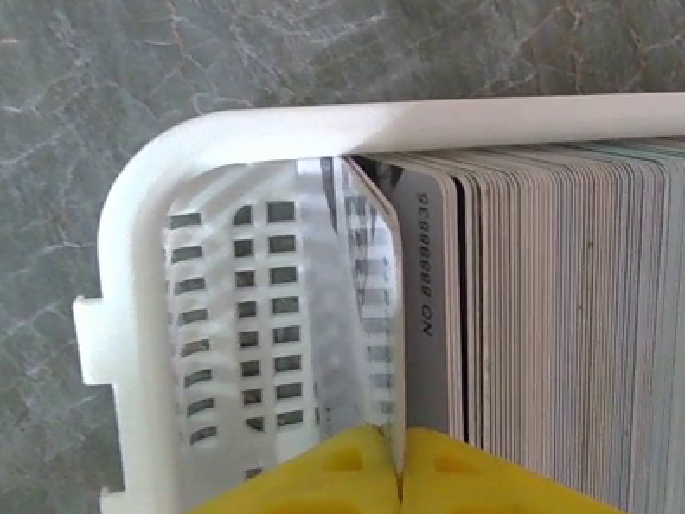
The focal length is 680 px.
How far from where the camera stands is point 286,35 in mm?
142

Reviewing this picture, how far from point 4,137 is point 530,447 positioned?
0.115 metres

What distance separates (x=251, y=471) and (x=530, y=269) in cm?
9.7

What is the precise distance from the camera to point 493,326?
110 mm

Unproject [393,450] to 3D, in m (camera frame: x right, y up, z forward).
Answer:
(0.006, -0.024, 0.084)

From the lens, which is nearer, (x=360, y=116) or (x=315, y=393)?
(x=360, y=116)

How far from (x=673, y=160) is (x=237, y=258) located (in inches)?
3.66

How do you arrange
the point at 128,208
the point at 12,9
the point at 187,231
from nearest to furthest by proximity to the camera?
the point at 128,208 < the point at 12,9 < the point at 187,231

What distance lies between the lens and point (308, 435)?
17.4 cm

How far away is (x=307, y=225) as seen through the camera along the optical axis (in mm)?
153

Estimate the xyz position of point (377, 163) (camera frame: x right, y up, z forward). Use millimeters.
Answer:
(6, 16, 113)

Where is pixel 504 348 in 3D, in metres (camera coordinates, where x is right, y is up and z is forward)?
(0.027, -0.015, 0.112)

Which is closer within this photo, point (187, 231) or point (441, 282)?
point (441, 282)

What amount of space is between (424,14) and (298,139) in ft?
0.195

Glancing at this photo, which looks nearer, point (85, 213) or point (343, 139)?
point (343, 139)

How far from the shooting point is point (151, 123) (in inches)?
5.56

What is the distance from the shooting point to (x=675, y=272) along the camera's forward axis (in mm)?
118

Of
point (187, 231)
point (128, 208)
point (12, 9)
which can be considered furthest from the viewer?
point (187, 231)

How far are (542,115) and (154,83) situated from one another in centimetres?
7.7

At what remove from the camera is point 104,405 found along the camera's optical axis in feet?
0.516

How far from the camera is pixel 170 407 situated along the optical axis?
0.119 meters

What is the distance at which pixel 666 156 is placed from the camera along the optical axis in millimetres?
116

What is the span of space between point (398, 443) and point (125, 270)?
5.1 cm
